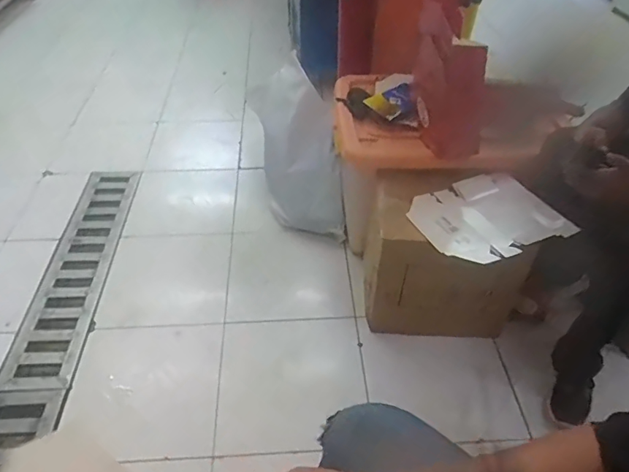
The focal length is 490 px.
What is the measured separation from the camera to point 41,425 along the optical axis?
4.130 ft

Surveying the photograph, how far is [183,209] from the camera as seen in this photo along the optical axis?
76.87 inches

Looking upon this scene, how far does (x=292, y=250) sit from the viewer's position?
1.77m

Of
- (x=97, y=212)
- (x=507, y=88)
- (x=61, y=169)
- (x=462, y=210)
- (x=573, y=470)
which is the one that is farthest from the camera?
(x=61, y=169)

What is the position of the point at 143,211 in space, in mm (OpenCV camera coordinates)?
(-674, -97, 1927)

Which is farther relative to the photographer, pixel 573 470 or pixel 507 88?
pixel 507 88

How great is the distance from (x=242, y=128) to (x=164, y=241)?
0.76 m

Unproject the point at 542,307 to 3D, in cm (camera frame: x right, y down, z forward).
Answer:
(69.1, 21.8, 148.1)

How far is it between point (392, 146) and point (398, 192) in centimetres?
13.0

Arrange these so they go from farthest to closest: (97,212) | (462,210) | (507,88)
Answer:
(97,212) → (462,210) → (507,88)

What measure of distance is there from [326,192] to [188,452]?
0.95 meters

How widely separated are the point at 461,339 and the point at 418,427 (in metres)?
0.85

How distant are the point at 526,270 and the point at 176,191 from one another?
1.33m

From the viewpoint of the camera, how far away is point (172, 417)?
1.31m

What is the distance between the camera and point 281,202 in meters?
1.85

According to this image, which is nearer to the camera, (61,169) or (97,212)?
(97,212)

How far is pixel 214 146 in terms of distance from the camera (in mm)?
2156

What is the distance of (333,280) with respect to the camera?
1.72 metres

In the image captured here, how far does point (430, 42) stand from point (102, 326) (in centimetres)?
125.1

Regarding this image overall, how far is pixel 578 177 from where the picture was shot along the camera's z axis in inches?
39.91

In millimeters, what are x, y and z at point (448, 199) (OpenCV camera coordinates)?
(364, -99, 1331)

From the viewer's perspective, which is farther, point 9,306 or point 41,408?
point 9,306

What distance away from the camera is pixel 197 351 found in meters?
1.38
